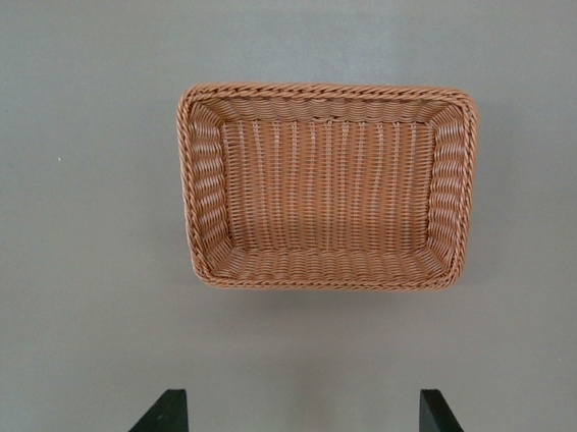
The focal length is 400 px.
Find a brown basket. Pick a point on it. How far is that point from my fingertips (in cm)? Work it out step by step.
Where the fingertips would meet: at (304, 398), depth ≈ 16.4 cm
Brown basket: at (320, 185), depth ≈ 52.3 cm
Ahead = object depth − fingertip depth = 52.3 − 16.4 = 35.9 cm
Right of the fingertips ≈ -0.1 cm
Down from the fingertips ≈ -14.6 cm
Distance = √(ahead² + right² + down²) = √(35.9² + (-0.1)² + (-14.6)²) = 38.8 cm
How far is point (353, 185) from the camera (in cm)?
52.5
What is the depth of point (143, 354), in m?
0.596
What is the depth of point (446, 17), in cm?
47.4
